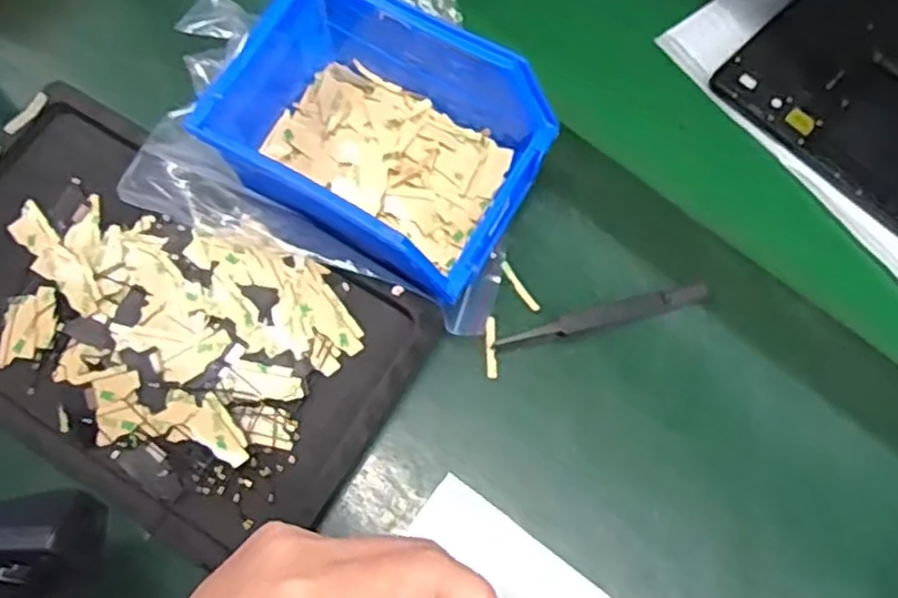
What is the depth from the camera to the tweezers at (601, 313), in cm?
38.1
